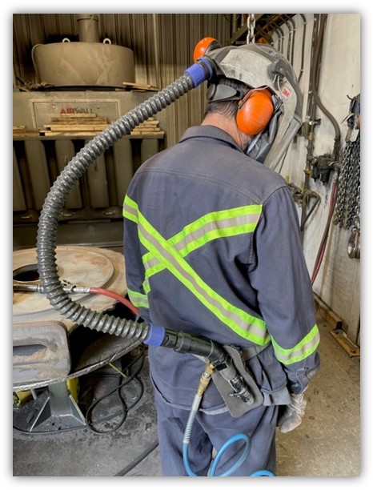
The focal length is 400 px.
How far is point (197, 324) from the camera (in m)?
1.084
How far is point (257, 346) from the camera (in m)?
1.087
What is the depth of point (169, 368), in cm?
115.5
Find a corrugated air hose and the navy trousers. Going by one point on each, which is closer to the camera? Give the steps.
Corrugated air hose: at (61, 197), depth: about 91.1 cm
Navy trousers: at (215, 440), depth: about 118.6 cm
Compare the depths: 91.1 < 118.6
Closer to the camera: corrugated air hose
